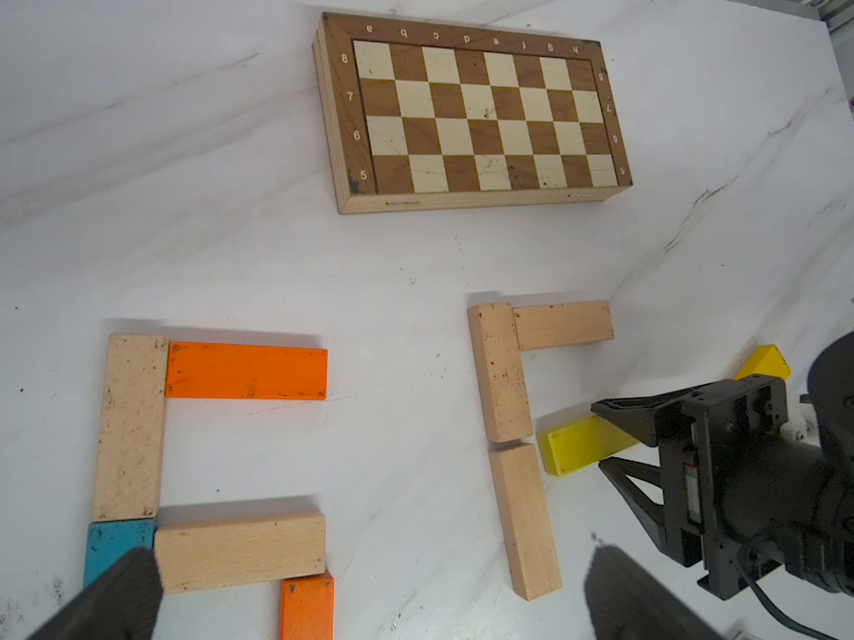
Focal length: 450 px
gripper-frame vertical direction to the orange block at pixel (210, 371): down
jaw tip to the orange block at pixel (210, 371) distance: 0.184 meters
